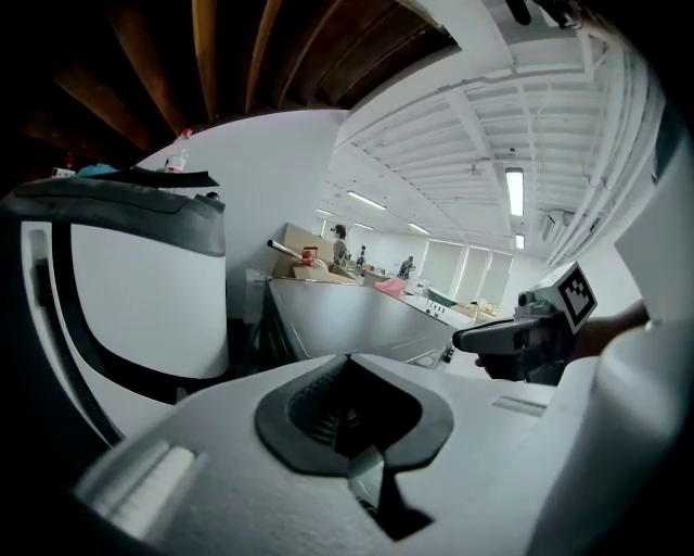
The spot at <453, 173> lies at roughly 209.6cm from the camera.
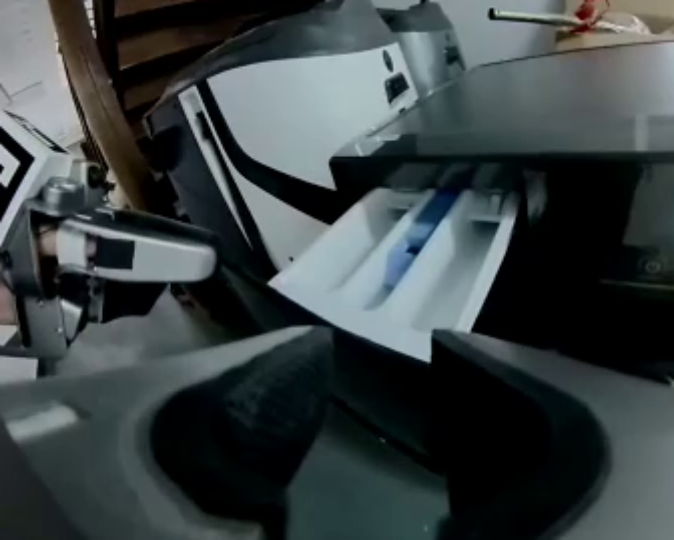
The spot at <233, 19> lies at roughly 128.4cm from the camera.
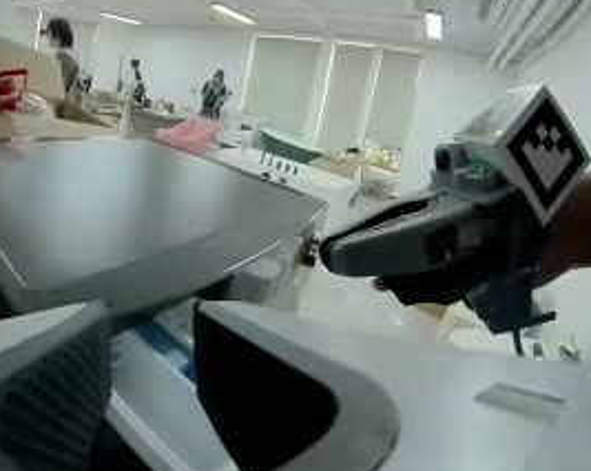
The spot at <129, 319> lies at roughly 25.4cm from the camera.
